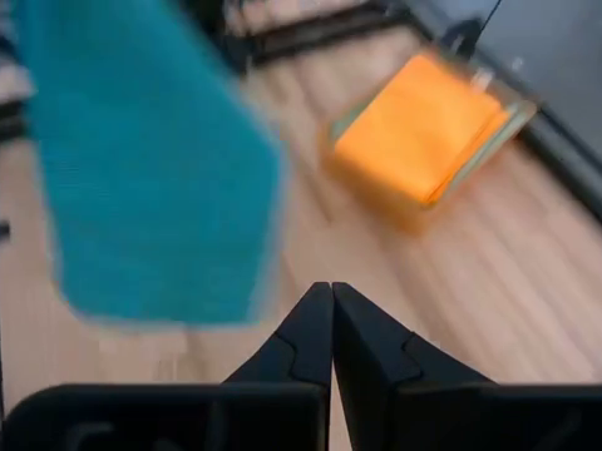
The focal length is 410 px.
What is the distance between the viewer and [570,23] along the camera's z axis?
1.886m

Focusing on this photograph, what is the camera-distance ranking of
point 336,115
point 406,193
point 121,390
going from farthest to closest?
point 336,115 → point 406,193 → point 121,390

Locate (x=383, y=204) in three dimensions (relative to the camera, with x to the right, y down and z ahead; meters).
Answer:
(0.108, -0.027, 0.540)

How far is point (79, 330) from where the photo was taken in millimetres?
462

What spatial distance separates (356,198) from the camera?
548 millimetres

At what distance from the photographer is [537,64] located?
1736 mm

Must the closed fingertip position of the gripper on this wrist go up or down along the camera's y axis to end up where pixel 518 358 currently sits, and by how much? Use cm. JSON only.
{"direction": "down", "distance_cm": 12.4}

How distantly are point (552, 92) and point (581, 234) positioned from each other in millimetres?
1424

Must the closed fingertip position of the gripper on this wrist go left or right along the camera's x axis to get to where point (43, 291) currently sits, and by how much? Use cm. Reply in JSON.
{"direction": "left", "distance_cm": 32.1}

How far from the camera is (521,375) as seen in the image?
0.426 meters

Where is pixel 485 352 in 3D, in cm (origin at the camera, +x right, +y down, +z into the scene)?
(20.0, 13.8, 43.9)

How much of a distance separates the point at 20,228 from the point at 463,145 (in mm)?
580

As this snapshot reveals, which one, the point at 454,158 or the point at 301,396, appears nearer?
the point at 301,396

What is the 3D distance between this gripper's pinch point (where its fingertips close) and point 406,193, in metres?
0.390

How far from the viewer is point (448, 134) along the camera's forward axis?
50.7cm

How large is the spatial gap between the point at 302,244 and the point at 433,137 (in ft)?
0.691

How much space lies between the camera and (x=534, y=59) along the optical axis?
1.757 metres

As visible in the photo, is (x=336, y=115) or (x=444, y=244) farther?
(x=336, y=115)

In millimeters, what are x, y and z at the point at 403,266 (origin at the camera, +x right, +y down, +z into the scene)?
(124, 49, 495)

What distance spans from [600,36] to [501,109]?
1.839m

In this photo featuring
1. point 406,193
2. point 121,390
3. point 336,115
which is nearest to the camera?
point 121,390

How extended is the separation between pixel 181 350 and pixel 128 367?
59 mm

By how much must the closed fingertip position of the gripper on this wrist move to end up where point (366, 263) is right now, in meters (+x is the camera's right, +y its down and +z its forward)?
(0.070, 0.028, 0.389)

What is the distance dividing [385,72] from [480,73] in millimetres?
166

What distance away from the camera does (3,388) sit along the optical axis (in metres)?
0.430

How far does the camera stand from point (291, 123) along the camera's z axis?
2.035 ft

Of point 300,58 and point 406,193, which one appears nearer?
point 406,193
